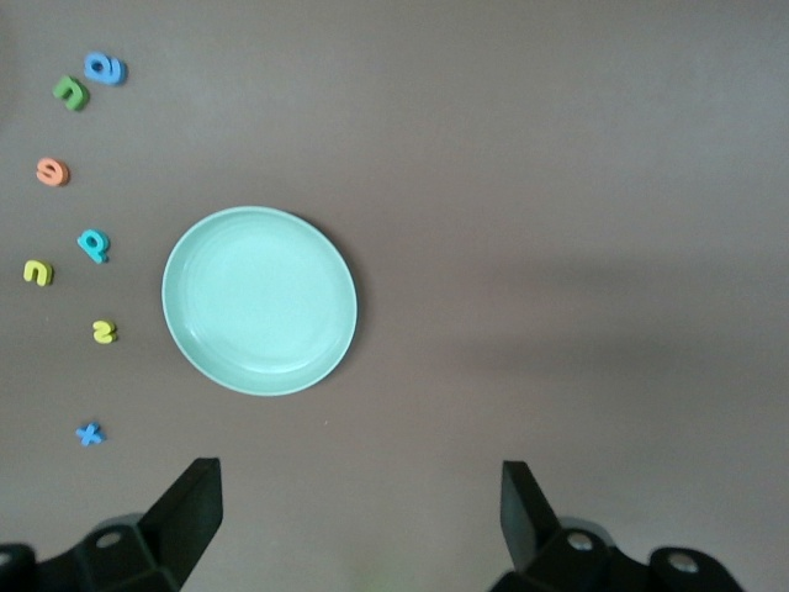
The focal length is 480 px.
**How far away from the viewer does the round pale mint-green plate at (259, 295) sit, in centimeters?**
About 50.1 cm

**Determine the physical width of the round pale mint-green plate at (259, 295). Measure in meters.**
About 0.197 m

